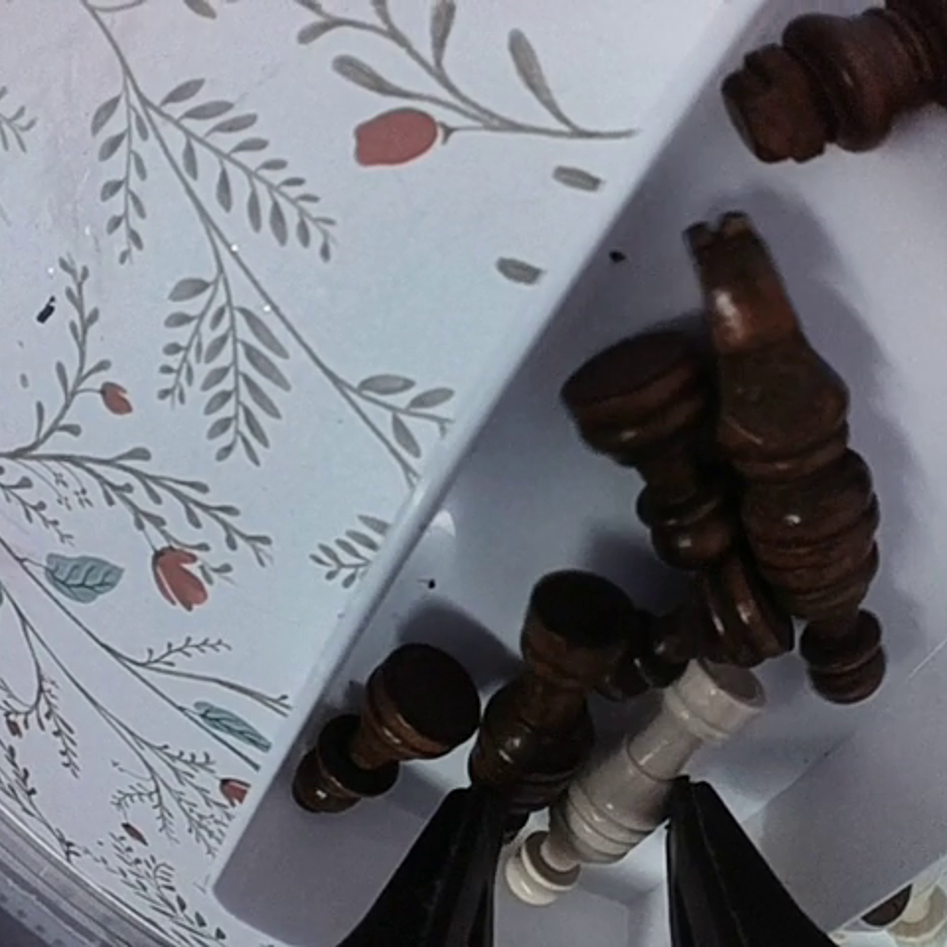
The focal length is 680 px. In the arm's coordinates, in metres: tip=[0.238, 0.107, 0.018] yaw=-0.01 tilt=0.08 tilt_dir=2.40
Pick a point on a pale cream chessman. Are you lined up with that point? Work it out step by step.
Pale cream chessman: pixel (612, 807)
Spot straight below the gripper: (577, 814)
Offset right in the picture ~ 0.005 m
Offset up in the picture ~ 0.005 m
Picture right, in the arm's axes = (cos(yaw), sin(yaw)) = (cos(-0.01), sin(-0.01)) = (1.000, -0.010)
Picture up, in the arm's axes = (-sin(yaw), cos(yaw)) = (0.010, 1.000)
Move = offset right * picture right + offset up * picture up = 0.005 * (1.000, -0.010) + 0.005 * (0.010, 1.000) = (0.005, 0.005) m
New position = tip + move = (0.238, 0.107) + (0.005, 0.005) = (0.243, 0.112) m
Length of the move = sqrt(0.005**2 + 0.005**2) = 0.007 m
Lined up (within 0.02 m)? 0.007 < 0.02, so yes
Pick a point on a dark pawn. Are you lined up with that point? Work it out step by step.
Dark pawn: pixel (419, 715)
Spot straight below the gripper: (577, 814)
Offset right in the picture ~ -0.022 m
Offset up in the picture ~ 0.019 m
Picture right, in the arm's axes = (cos(yaw), sin(yaw)) = (cos(-0.01), sin(-0.01)) = (1.000, -0.010)
Picture up, in the arm's axes = (-sin(yaw), cos(yaw)) = (0.010, 1.000)
Move = offset right * picture right + offset up * picture up = -0.022 * (1.000, -0.010) + 0.019 * (0.010, 1.000) = (-0.022, 0.019) m
New position = tip + move = (0.238, 0.107) + (-0.022, 0.019) = (0.216, 0.126) m
Length of the move = sqrt((-0.022)**2 + 0.019**2) = 0.029 m
Lined up (within 0.02 m)? 0.029 >= 0.02, so no
